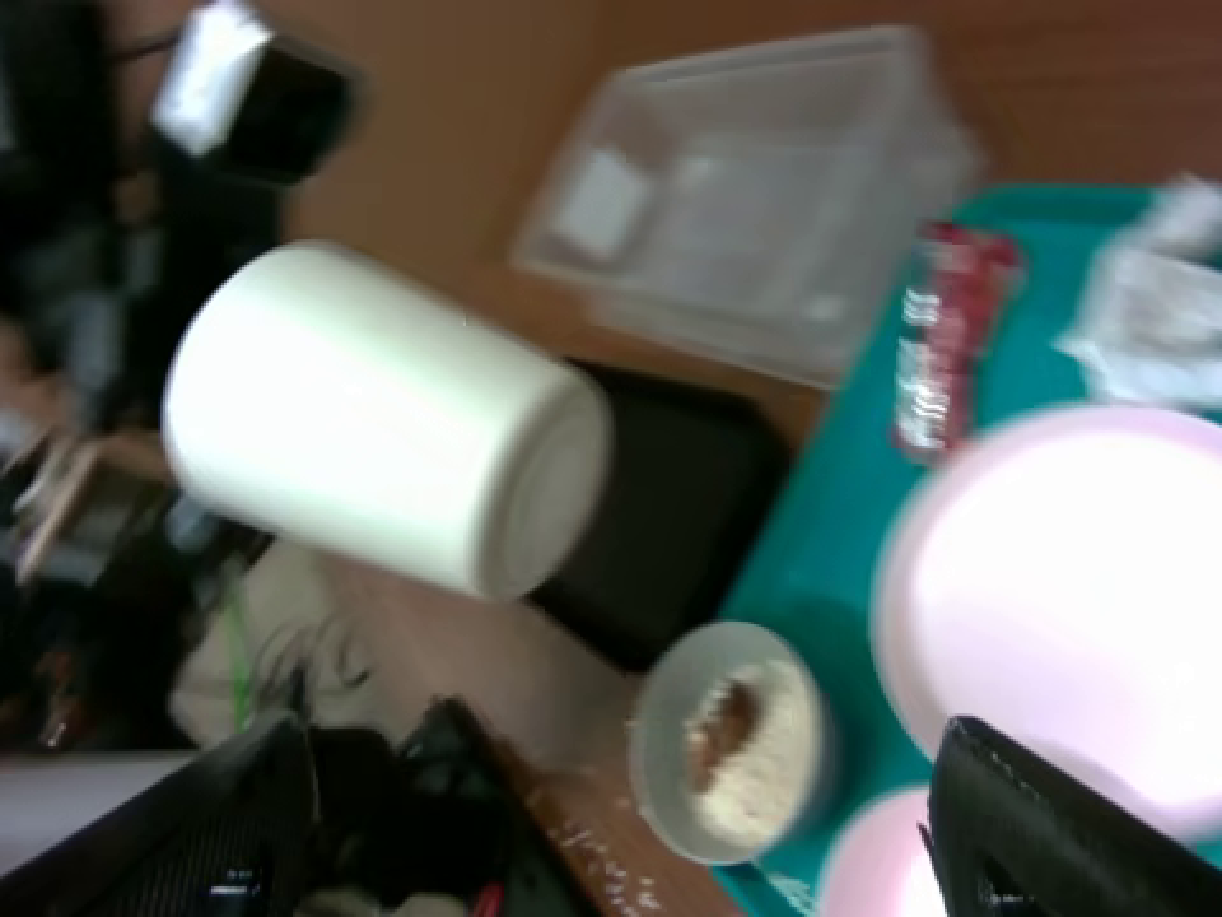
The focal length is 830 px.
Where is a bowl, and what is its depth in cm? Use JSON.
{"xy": [724, 648], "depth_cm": 46.1}
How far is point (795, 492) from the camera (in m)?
0.496
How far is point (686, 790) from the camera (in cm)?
45.9
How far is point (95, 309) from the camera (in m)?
0.236
